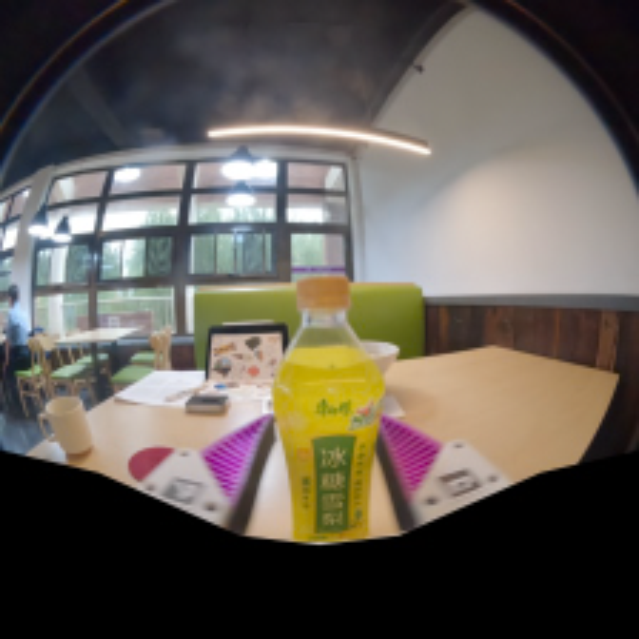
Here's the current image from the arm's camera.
Q1. Point to an orange-yellow cap. Write null for anything that's not in the picture.
A1. x=326, y=289

Q2. Where in the image can you see the open laptop? Write null for anything that's not in the picture.
A2. x=243, y=358

Q3. The point at x=152, y=295 and the light wooden table at x=514, y=395: which of them is farther from the lens? Reply in plain English. Write null for anything that's not in the picture.
A3. I think the point at x=152, y=295.

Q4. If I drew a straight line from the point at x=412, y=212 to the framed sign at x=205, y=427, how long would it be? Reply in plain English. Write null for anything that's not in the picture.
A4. null

